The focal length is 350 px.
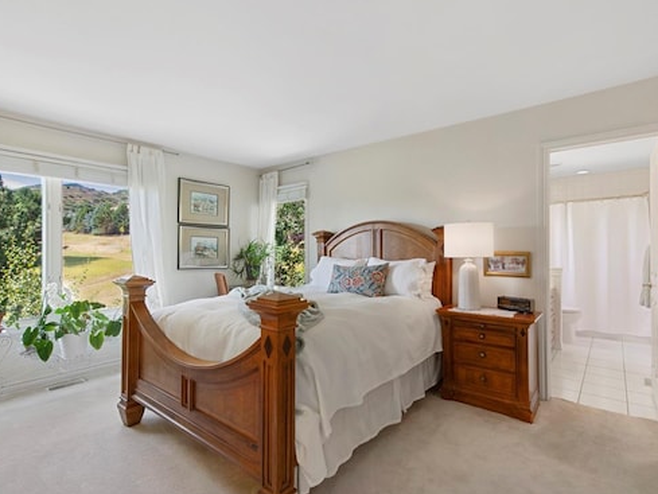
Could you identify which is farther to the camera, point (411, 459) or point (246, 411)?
point (411, 459)

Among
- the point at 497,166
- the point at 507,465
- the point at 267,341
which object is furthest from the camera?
the point at 497,166

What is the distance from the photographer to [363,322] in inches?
86.0

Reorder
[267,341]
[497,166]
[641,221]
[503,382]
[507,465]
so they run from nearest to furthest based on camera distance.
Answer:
1. [267,341]
2. [507,465]
3. [503,382]
4. [497,166]
5. [641,221]

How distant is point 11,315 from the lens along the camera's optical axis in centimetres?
307

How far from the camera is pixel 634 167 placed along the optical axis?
4.64 m

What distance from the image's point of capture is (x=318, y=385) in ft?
5.48

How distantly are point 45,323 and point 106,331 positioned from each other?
1.56 ft

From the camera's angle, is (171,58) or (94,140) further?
(94,140)

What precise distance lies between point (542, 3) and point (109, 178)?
3990 millimetres

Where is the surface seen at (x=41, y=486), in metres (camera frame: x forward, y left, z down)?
(1.83, 1.50, 1.25)

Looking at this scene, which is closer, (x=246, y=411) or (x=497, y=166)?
(x=246, y=411)

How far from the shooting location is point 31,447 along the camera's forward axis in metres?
2.18

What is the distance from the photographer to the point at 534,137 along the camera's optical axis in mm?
2946

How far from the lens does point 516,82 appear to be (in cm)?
252

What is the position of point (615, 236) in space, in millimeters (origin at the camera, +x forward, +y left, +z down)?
(4873, -3997, -158)

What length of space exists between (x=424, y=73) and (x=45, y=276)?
12.5 feet

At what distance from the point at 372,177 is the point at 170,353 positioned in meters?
2.81

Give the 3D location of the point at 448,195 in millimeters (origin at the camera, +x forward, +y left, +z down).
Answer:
(3419, -1181, -511)

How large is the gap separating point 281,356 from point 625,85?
312 centimetres

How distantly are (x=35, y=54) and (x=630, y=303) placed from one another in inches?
267

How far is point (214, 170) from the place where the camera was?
468 cm

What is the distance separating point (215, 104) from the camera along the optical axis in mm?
2881
